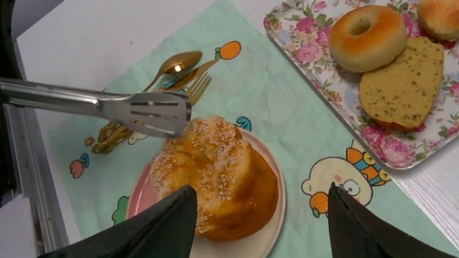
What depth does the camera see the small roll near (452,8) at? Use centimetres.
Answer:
37.8 cm
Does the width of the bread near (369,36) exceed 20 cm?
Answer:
no
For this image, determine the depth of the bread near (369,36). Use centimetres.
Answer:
37.5 cm
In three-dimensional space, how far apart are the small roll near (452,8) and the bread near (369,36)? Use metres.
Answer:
0.096 m
